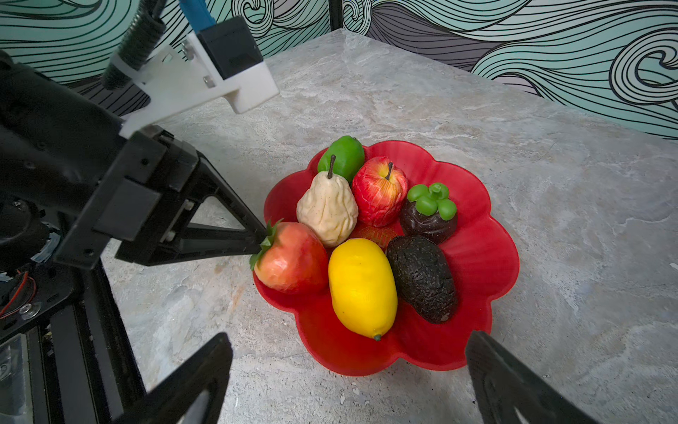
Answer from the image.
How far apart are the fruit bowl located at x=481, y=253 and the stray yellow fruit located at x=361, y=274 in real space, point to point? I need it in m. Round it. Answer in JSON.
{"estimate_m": 0.13}
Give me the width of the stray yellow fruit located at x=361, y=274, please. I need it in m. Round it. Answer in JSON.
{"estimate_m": 0.05}
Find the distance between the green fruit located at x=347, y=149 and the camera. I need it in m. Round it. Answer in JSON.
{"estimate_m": 0.27}
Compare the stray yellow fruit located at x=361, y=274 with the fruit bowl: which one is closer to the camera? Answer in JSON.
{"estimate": "stray yellow fruit"}
